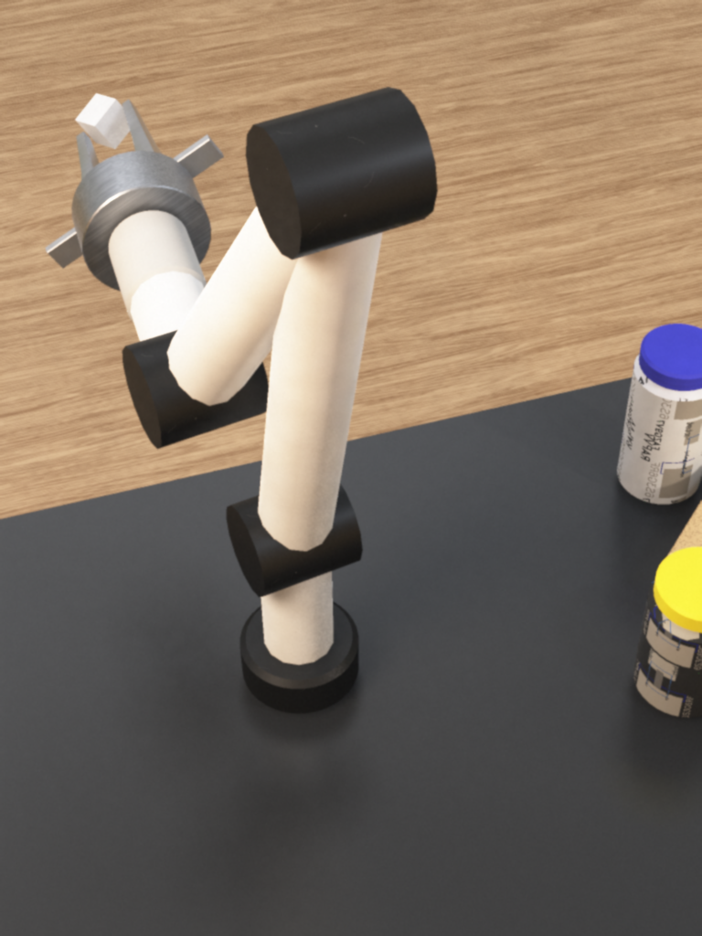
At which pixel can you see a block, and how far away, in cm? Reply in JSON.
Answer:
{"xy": [104, 121], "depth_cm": 105.8}

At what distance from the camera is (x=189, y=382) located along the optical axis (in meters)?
0.847

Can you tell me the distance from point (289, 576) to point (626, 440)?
0.314 metres

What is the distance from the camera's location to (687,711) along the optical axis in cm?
102.7

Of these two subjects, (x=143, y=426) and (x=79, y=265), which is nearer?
(x=143, y=426)

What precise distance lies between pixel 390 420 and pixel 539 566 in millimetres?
1110

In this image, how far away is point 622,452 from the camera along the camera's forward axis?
115.5 cm

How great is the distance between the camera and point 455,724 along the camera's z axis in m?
1.037

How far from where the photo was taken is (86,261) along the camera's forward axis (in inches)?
38.34

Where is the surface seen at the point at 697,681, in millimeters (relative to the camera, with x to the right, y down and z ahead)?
(215, 133, 1004)

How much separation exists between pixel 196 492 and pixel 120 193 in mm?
292

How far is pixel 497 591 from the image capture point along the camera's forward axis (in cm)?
111.1

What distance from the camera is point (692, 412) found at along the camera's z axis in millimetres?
1092

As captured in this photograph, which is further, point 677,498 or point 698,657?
point 677,498

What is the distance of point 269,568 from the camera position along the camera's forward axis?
3.073ft

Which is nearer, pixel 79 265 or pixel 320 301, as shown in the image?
pixel 320 301

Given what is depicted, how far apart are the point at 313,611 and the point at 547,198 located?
5.541 feet

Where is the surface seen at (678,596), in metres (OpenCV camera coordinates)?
(0.198, 0.078, 0.975)
